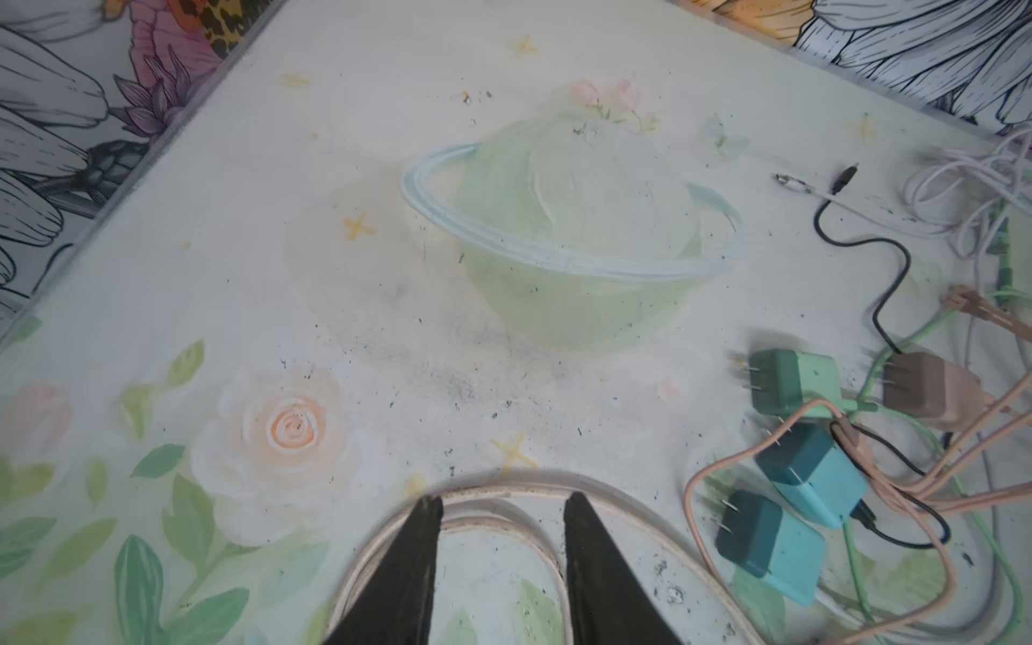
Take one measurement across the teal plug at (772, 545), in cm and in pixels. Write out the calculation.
Real size: about 4.1 cm
Opposite edges: (754, 575), (792, 515)
Apparent size = sqrt((792 - 754)^2 + (575 - 515)^2) = 71 px
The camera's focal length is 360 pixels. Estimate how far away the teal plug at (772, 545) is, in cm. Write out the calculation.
Distance from the camera = focal length * real size / apparent size = 360 * 4.1 / 71 = 20.8 cm
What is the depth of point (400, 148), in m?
0.288
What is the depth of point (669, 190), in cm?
30.2
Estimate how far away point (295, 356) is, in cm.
23.8
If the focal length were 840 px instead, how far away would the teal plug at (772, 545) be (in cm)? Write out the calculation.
Distance from the camera = focal length * real size / apparent size = 840 * 4.1 / 71 = 48.5 cm
